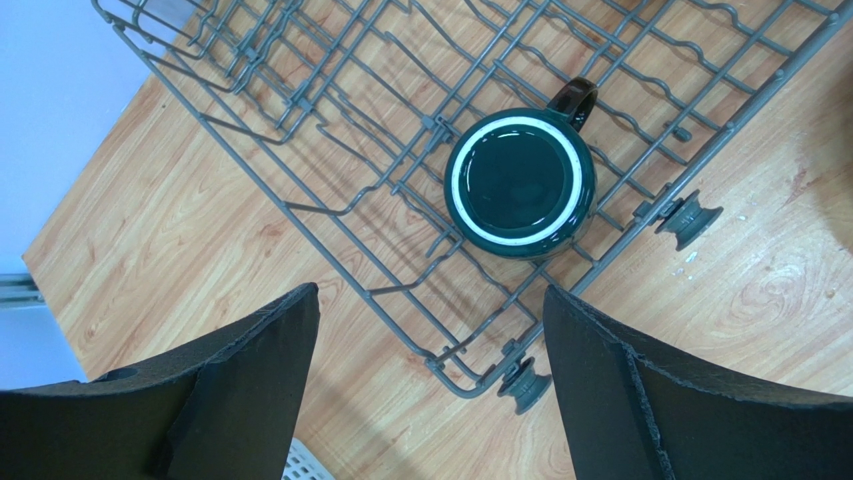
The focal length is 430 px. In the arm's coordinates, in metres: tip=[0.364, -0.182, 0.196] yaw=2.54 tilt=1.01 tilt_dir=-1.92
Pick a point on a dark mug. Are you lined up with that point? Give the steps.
Dark mug: at (520, 183)
Spot straight below the gripper: (520, 291)
Error right in the image ≈ 0.015 m
Error up in the image ≈ 0.059 m
Image right, in the arm's axes = (cos(yaw), sin(yaw)) = (cos(2.54), sin(2.54)) = (-0.824, 0.566)
Image up, in the arm's axes = (-sin(yaw), cos(yaw)) = (-0.566, -0.824)
Move = error right × image right + error up × image up = 0.015 × (-0.824, 0.566) + 0.059 × (-0.566, -0.824) = (-0.046, -0.040) m
Goal = tip + move = (0.364, -0.182) + (-0.046, -0.040) = (0.318, -0.222) m
Length of the move = √((-0.046)² + (-0.040)²) = 0.061 m
Lined up (within 0.02 m)? 0.061 ≥ 0.02, so no
